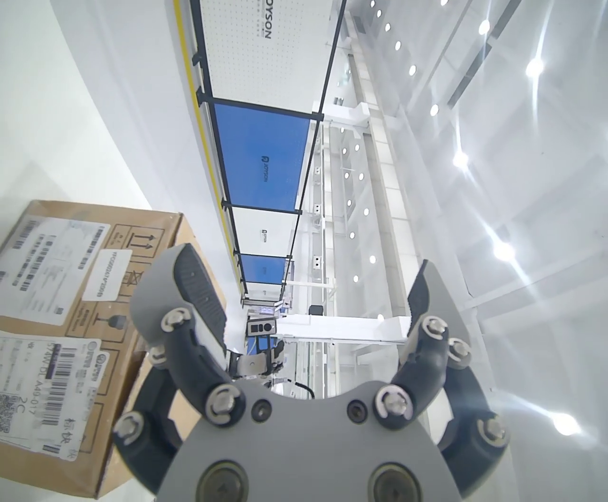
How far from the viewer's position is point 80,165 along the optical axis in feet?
0.91

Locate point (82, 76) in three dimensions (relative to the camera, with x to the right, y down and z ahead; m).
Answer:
(-0.985, -0.757, 0.877)

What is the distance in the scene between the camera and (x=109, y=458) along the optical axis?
144 millimetres

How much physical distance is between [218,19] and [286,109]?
836mm

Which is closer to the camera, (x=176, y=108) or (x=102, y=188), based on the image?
(x=102, y=188)

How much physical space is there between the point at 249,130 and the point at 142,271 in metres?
2.60

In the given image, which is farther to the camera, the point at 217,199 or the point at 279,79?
the point at 217,199

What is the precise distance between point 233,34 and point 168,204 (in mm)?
1434

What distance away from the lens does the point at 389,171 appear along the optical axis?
28.626 feet

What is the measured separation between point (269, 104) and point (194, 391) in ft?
8.46

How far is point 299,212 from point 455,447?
3.56 m

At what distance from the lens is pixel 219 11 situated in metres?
1.55

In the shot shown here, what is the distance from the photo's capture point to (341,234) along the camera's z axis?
387.11 inches

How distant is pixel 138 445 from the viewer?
5.8 centimetres

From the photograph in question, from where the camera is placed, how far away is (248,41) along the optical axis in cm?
172.0

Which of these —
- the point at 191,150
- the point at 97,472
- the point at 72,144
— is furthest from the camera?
the point at 191,150

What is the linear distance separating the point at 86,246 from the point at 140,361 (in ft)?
0.40

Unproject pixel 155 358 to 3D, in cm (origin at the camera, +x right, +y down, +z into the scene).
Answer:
(-5.2, 3.6, 7.5)

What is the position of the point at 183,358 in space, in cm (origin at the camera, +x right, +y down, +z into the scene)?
(-3.8, 3.2, 6.7)

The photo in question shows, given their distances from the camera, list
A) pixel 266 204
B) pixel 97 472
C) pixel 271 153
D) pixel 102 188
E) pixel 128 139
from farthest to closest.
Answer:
pixel 266 204
pixel 271 153
pixel 128 139
pixel 102 188
pixel 97 472

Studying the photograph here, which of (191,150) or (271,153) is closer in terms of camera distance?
(191,150)

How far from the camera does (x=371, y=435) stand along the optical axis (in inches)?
2.06

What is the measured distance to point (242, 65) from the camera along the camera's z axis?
1.88 meters
